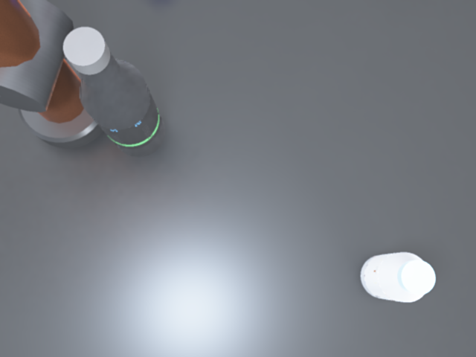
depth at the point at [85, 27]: 0.378 m
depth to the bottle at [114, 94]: 0.432 m
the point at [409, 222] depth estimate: 0.588 m
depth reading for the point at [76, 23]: 0.627 m
